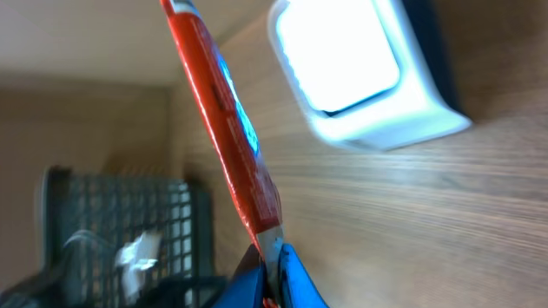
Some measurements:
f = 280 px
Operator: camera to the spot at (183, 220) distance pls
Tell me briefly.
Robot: Looks like 21.7 inches.
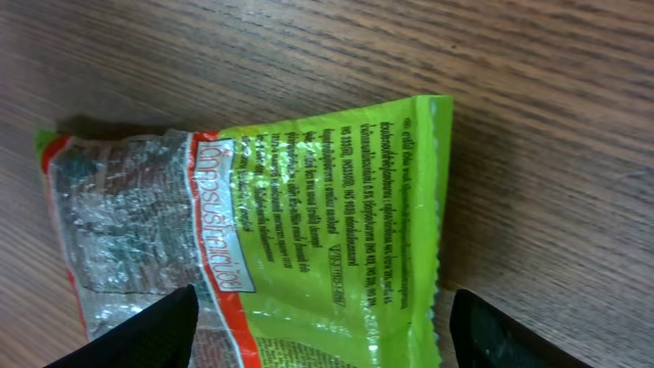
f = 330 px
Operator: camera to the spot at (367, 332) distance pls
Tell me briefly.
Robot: Looks like 3.7 inches.
